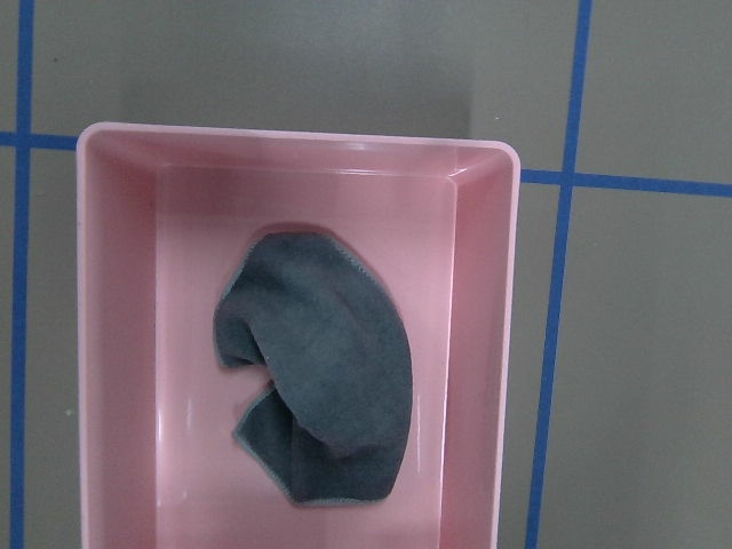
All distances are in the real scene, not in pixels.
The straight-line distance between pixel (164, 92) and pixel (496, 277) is twenty-seven centimetres.
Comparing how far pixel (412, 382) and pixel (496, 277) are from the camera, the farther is pixel (412, 382).
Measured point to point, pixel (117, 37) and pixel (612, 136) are thirty-eight centimetres apart.
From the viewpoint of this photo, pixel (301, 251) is thirty-eight centimetres away.
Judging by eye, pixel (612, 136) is forty-one centimetres from the camera.
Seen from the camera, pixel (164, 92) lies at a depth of thirty-eight centimetres.
